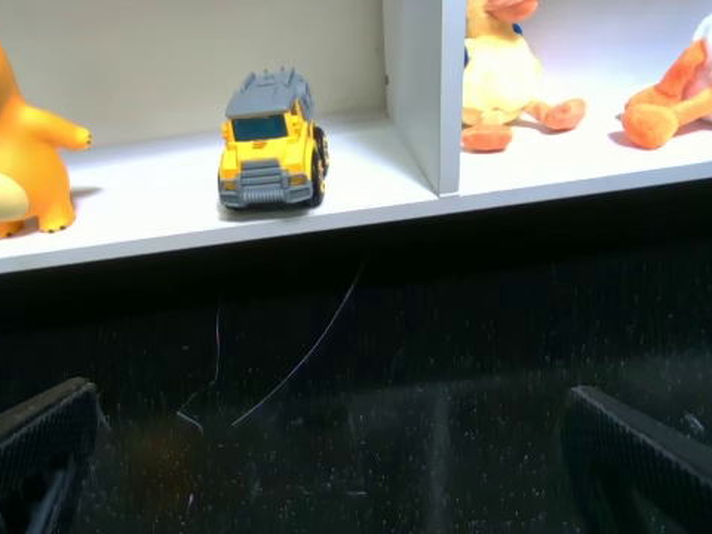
* **depth offset the spot at pixel (120, 393) relative to the spot at pixel (356, 485):** 5.8 centimetres
* **Euclidean distance the spot at pixel (6, 155) to the spot at pixel (460, 67):** 26.9 centimetres
* **distance from camera to the spot at pixel (447, 324):** 34.6 centimetres
* **the spot at pixel (447, 386) observed depth:** 30.0 centimetres
* **depth at the spot at pixel (6, 155):** 26.8 centimetres
* **the spot at pixel (460, 67) observed depth:** 26.3 centimetres
